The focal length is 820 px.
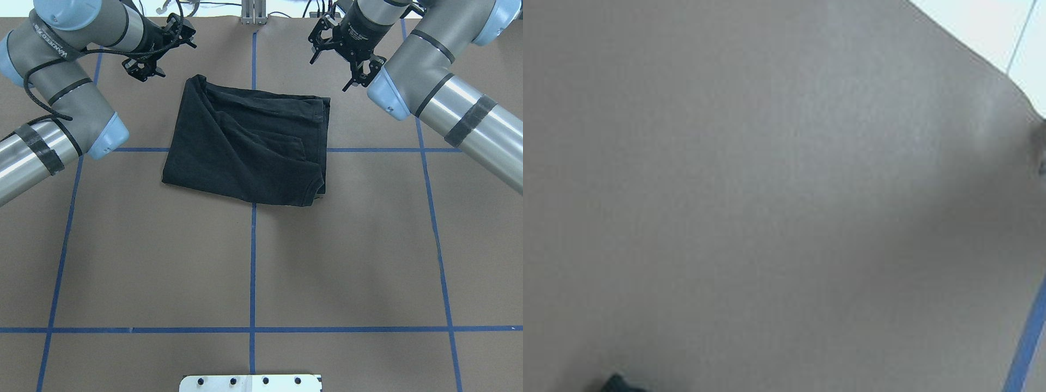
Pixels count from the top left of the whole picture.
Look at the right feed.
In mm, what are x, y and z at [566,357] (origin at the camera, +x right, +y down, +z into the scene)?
(-73, 54, 270)

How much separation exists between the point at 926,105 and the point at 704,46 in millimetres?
109

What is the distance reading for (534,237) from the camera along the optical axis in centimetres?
27.2

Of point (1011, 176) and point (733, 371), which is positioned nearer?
point (733, 371)

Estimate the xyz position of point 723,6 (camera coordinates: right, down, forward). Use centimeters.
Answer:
(-2.4, -7.5, 32.9)

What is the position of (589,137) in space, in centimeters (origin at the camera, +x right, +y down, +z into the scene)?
(-6.9, -2.1, 28.9)

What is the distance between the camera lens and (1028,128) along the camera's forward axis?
1.322 feet

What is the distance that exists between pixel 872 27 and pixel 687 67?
0.311 feet

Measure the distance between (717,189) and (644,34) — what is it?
6.4 cm

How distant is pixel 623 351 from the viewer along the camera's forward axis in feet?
0.919

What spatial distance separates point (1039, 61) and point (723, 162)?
0.338 metres

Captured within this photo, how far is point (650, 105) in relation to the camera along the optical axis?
11.96 inches

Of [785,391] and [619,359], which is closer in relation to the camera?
[619,359]

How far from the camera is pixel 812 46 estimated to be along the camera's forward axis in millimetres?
347

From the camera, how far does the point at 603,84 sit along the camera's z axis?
0.971 feet

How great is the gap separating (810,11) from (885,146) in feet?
0.214

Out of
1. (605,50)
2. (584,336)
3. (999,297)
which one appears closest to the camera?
(584,336)

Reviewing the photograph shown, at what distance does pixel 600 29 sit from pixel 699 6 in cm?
4.3

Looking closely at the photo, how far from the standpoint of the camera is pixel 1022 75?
1.861 feet

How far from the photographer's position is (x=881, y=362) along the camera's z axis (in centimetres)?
33.5

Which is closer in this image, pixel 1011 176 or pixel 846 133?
pixel 846 133

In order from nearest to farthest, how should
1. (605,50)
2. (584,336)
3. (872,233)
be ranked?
(584,336)
(605,50)
(872,233)

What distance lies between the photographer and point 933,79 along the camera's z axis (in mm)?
379
